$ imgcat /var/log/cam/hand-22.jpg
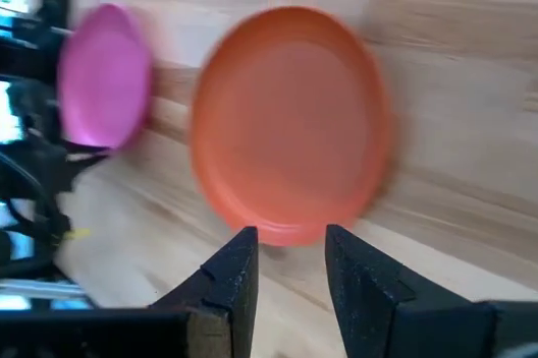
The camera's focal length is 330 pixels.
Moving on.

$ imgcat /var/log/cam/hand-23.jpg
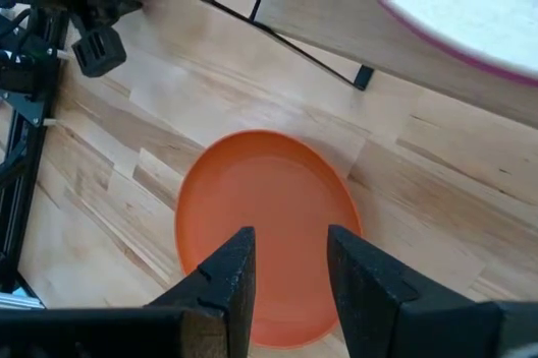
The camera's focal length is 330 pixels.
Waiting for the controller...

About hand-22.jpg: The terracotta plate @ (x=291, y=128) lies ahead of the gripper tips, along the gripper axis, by twenty centimetres.
